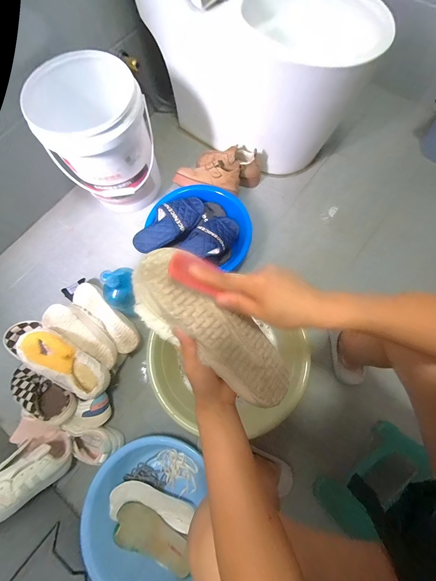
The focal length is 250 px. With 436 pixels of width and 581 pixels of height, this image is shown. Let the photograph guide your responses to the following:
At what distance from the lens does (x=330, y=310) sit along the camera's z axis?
28.1 cm

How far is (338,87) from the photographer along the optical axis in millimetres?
611

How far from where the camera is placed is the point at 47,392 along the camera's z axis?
67.6 centimetres

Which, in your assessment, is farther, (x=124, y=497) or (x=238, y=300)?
(x=124, y=497)

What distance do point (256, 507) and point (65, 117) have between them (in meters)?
1.12

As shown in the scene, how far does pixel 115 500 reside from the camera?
0.63 m

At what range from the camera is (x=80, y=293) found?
2.372 feet

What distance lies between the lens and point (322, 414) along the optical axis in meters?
0.69

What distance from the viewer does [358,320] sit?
27.7cm

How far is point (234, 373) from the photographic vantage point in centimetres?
30.6

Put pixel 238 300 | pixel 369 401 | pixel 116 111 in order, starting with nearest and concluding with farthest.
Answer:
pixel 238 300
pixel 369 401
pixel 116 111

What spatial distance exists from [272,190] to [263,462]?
2.869ft

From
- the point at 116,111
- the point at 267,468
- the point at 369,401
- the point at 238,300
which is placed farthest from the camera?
the point at 116,111

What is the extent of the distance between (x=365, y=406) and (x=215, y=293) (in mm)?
664

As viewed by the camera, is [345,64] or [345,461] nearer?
[345,461]

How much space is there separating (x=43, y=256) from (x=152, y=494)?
0.83 meters

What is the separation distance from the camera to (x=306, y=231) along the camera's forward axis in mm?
873

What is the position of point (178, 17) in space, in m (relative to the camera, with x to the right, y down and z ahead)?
(-0.108, -0.750, 0.677)

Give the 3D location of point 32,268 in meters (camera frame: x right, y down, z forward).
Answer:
(-0.663, -0.080, 0.879)

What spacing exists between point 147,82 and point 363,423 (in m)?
1.38

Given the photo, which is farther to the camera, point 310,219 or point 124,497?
point 310,219

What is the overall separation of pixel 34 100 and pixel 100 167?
345 millimetres

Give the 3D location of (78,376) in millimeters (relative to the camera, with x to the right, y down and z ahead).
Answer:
(-357, 220, 630)
